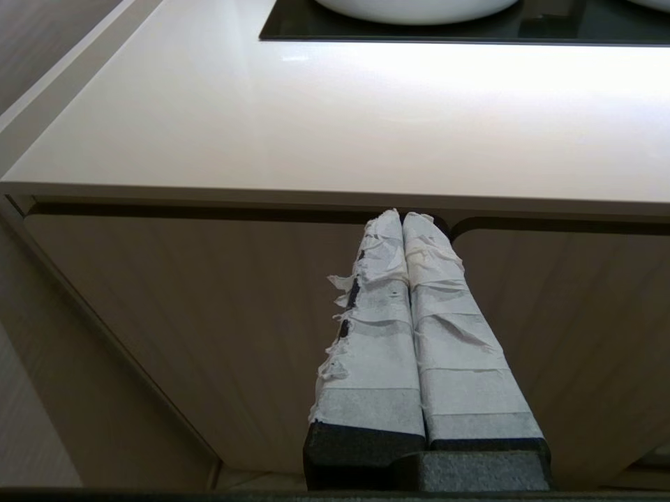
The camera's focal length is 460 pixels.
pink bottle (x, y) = Not found.
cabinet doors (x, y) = [229, 313]
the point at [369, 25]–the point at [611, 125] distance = 330 millimetres.
